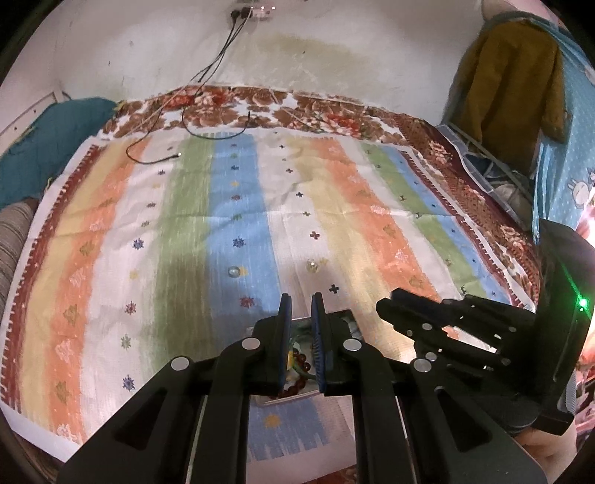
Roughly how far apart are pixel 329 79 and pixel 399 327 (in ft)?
3.516

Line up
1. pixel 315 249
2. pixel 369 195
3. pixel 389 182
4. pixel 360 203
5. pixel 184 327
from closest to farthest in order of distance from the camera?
1. pixel 184 327
2. pixel 315 249
3. pixel 360 203
4. pixel 369 195
5. pixel 389 182

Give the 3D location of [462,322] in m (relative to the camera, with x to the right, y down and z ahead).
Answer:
(0.124, 0.059, 0.137)

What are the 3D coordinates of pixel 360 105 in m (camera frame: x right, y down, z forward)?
(0.292, -0.690, 0.944)

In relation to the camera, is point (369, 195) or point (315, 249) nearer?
point (315, 249)

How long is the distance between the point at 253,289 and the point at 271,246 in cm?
9.1

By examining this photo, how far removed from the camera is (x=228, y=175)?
0.507m

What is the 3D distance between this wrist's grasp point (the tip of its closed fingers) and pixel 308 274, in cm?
25.2

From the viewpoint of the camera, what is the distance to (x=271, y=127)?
71.9 centimetres

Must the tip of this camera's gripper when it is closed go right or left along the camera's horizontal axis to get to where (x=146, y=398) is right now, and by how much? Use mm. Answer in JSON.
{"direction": "left", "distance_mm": 47}

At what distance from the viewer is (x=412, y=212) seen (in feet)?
1.918

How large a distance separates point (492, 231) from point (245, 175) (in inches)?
34.54

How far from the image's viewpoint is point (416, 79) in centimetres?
85.5

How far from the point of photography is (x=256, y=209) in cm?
45.3

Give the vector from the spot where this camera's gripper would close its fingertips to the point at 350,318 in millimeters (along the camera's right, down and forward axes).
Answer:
(64, 58, 150)

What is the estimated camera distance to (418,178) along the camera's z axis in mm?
758

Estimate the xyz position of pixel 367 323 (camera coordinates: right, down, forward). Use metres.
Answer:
(0.105, 0.124, 0.342)

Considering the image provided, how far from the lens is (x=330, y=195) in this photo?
0.528m

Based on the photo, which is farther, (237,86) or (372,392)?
(237,86)

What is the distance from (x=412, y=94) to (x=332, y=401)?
134.7cm

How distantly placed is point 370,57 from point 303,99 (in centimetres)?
41.1

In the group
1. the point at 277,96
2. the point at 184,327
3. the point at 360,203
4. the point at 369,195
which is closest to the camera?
the point at 184,327

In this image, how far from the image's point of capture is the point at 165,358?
0.236 metres

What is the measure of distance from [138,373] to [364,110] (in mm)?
1220

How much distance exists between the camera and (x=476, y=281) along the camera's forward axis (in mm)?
465

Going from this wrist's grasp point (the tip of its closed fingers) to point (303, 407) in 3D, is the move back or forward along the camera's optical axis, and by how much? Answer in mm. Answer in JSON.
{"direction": "forward", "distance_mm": 110}

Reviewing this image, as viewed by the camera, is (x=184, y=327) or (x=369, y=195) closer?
(x=184, y=327)
